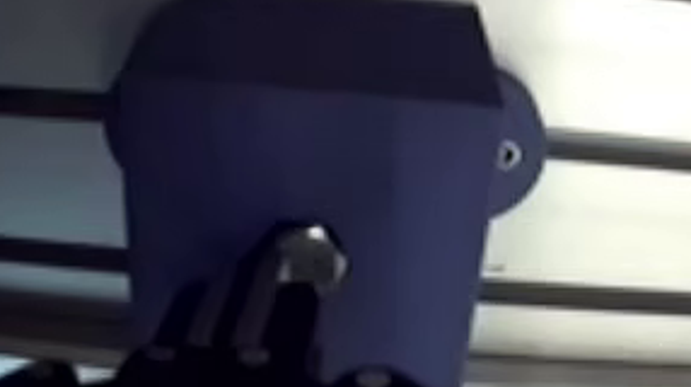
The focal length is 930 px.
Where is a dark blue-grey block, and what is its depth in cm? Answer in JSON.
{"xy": [308, 105], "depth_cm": 17.3}
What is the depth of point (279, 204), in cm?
18.2
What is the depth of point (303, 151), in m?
0.177
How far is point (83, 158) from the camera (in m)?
0.253
